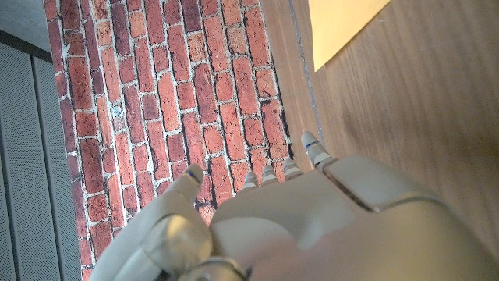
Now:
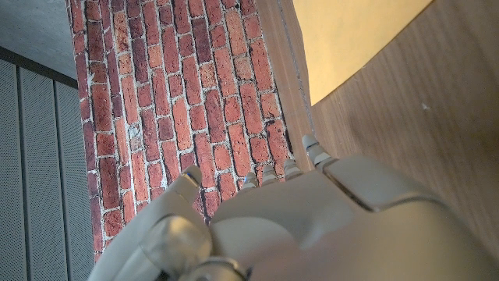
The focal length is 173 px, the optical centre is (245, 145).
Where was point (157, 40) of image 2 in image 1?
[138, 6]
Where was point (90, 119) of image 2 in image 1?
[67, 96]
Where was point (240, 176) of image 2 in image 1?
[233, 160]
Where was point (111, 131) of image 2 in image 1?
[91, 110]
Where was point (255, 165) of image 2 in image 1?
[249, 148]
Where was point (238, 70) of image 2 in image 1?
[231, 42]
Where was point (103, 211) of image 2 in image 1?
[86, 195]
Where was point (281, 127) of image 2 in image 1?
[278, 108]
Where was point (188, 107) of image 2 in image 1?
[175, 83]
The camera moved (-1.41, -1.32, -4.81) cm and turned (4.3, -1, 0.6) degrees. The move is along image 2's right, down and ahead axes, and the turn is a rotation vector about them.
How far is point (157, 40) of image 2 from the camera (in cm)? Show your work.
In image 1: (138, 6)
Lens distortion: small, but non-square pixels can throw off triangulation
Estimated depth ≈ 72.2 cm
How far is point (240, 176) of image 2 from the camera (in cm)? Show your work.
In image 1: (233, 160)
Lens distortion: small
Corrected for the turn = (233, 160) rotated by (-4.3, 1, -0.6) degrees = (236, 173)
Parallax in x = 236 - 240 = -4 px, too small to triangulate
Estimated depth ≈ 62.5 cm
